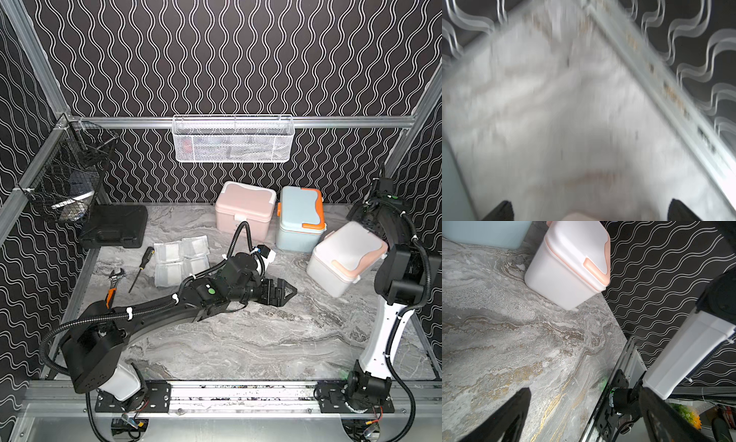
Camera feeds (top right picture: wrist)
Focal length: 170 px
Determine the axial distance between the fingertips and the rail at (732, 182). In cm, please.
8 centimetres

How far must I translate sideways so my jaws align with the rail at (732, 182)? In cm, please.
16 centimetres right

